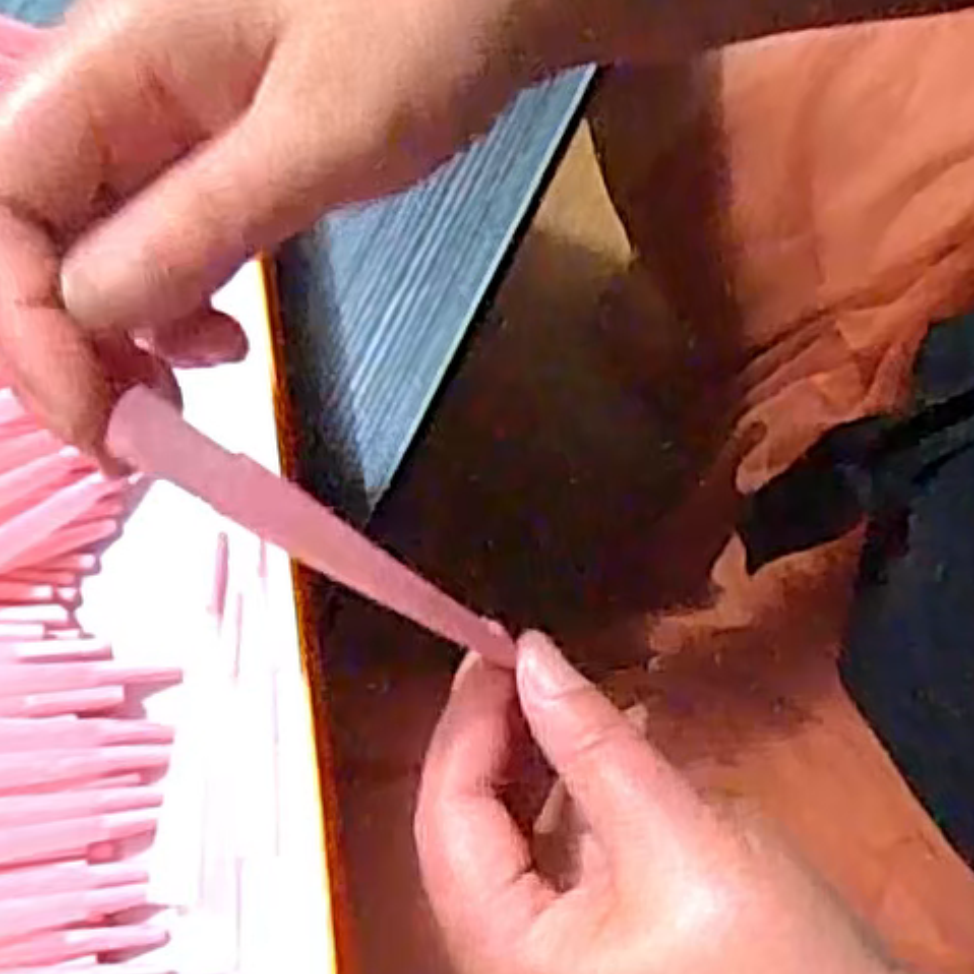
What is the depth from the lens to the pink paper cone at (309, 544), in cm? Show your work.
Edges: (116, 405), (508, 668)
True size across the line of sight ≈ 9.7 cm
Size in the image = √((508 − 116)² + (668 − 405)²) = 472 px
Focal length ≈ 1260 px
Depth = focal length × true size / size in the image = 1260 × 9.7 / 472 = 25.9 cm
